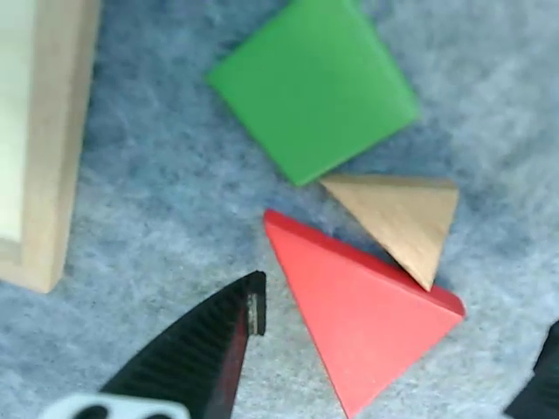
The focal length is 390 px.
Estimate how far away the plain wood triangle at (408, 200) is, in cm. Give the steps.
True size ~ 2.2 cm
Edges: (373, 236), (432, 178)
Apparent size = sqrt((432 - 373)**2 + (236 - 178)**2) = 83 px
Depth = focal length * true size / apparent size = 390 * 2.2 / 83 = 10.3 cm
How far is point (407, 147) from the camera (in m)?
0.10
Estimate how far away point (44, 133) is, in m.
0.10
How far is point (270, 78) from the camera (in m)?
0.09
